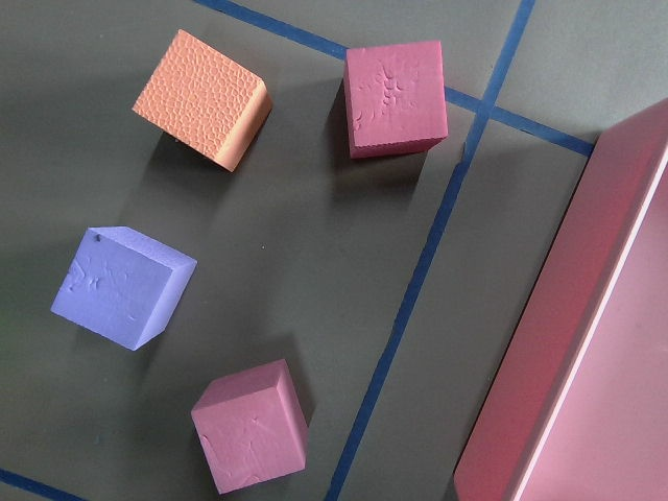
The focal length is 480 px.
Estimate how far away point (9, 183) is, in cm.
36.2
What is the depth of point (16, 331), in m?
0.368
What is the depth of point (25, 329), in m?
0.368
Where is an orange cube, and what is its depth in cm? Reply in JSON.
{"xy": [200, 96], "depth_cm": 30.2}
